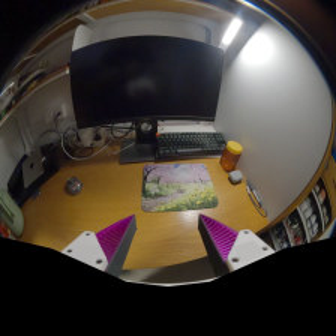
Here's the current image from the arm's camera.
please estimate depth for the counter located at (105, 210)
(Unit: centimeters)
38.4 cm

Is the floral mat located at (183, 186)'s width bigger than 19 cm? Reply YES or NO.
YES

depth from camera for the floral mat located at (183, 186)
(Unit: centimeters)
47.9 cm

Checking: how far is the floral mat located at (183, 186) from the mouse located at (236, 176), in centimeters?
23.0 cm

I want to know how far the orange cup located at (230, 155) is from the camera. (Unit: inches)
20.1 in

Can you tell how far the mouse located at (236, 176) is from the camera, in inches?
19.5 in

